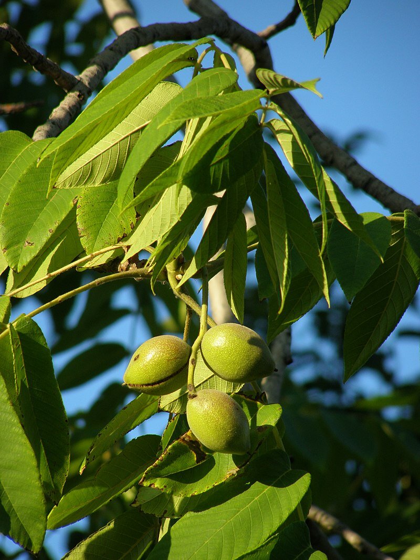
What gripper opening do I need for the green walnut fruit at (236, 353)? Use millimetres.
37mm.
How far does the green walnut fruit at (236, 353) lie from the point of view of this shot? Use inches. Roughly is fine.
23in.
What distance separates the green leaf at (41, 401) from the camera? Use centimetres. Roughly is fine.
61cm.
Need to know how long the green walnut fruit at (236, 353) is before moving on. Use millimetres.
52mm.
